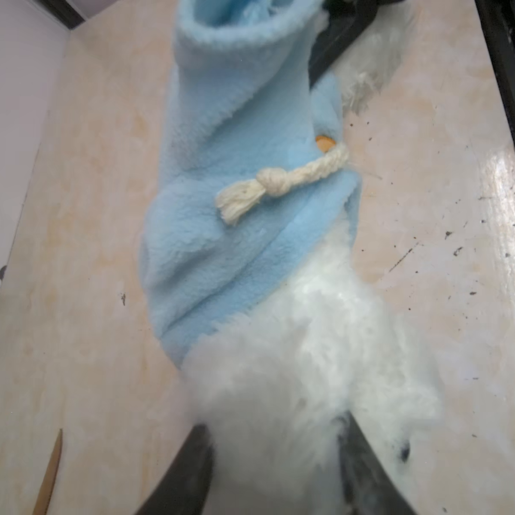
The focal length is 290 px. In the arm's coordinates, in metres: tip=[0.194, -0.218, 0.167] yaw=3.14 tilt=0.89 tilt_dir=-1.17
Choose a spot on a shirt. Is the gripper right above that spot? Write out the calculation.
Shirt: at (233, 223)
Going straight down, the gripper lands at: (355, 374)
Error right in the image ~ 0.002 m
Error up in the image ~ 0.051 m
Image right, in the arm's axes = (cos(yaw), sin(yaw)) = (cos(3.14), sin(3.14)) = (-1.000, 0.002)
Image up, in the arm's axes = (-sin(yaw), cos(yaw)) = (-0.002, -1.000)
Move = error right * image right + error up * image up = 0.002 * (-1.000, 0.002) + 0.051 * (-0.002, -1.000) = (-0.002, -0.051) m
Target = tip + move = (0.194, -0.218) + (-0.002, -0.051) = (0.192, -0.269) m
Length of the move = sqrt((-0.002)**2 + (-0.051)**2) = 0.051 m
Lined up (within 0.02 m)? 0.051 >= 0.02, so no
